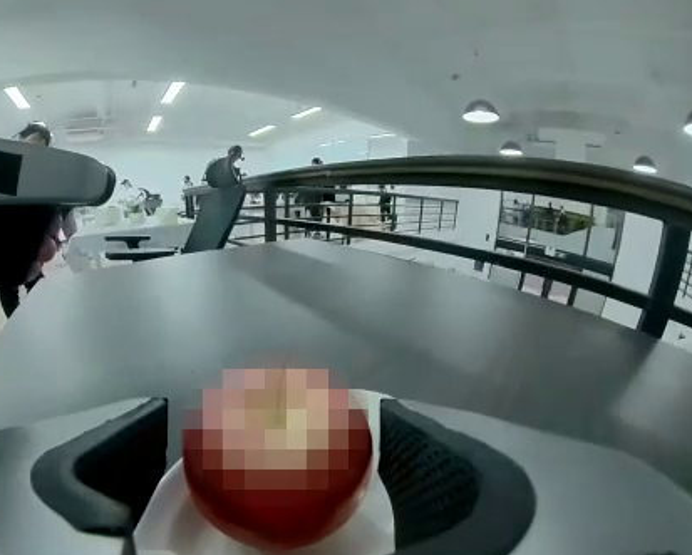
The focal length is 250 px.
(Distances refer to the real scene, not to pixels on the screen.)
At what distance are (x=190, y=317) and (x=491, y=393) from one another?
35.4cm

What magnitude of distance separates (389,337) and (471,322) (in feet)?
0.467

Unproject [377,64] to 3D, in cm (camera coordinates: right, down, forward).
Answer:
(67.1, -317.1, 327.1)

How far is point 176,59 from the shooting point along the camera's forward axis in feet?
5.378

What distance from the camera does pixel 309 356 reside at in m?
0.252

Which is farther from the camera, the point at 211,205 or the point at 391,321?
the point at 211,205

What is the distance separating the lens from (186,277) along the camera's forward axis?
16.60 inches

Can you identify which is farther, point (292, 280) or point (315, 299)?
point (292, 280)

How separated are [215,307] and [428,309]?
31.8cm

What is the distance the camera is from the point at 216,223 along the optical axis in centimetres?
104.3

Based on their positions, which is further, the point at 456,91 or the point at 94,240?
the point at 456,91

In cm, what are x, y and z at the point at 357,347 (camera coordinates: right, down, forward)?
(1.4, 7.7, 27.8)

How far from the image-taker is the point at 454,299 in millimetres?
446

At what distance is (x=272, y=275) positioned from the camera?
18.89 inches

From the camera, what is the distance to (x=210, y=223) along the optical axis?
109.9 cm

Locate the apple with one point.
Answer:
(277, 455)

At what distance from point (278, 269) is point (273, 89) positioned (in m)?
3.106

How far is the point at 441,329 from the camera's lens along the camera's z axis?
1.110ft
